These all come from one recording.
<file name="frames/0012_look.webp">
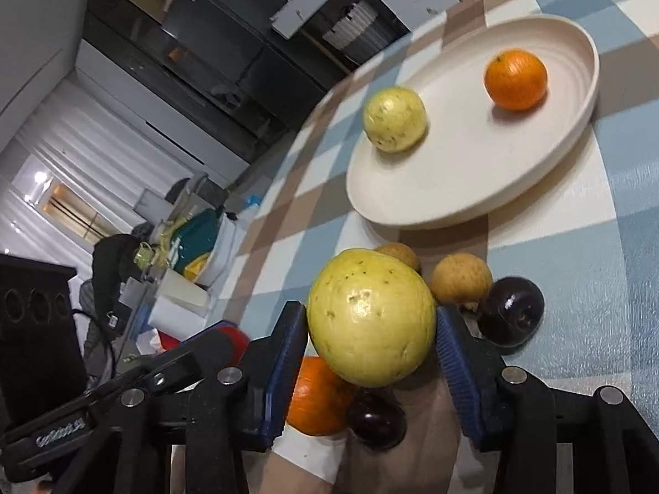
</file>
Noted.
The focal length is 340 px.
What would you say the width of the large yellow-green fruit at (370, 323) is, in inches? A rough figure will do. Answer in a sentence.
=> The span of the large yellow-green fruit at (370, 323) from edge to edge is 2 inches.
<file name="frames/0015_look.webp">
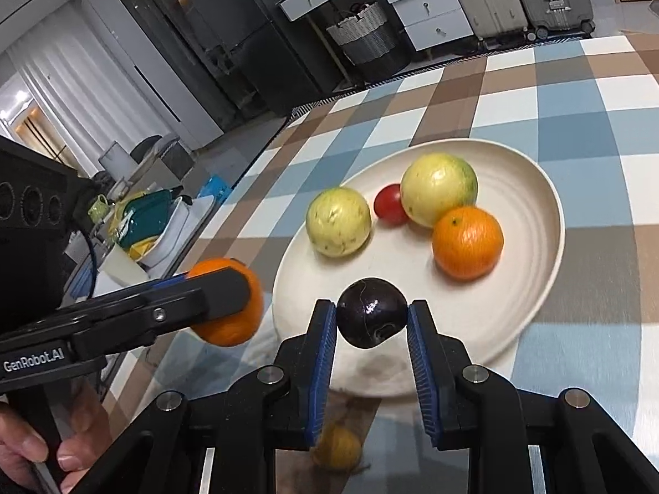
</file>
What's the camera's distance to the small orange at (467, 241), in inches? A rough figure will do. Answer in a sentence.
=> The image puts the small orange at (467, 241) at a depth of 7 inches.
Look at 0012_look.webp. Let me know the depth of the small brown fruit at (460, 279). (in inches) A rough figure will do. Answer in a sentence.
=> Looking through the camera, the small brown fruit at (460, 279) is about 5 inches away.
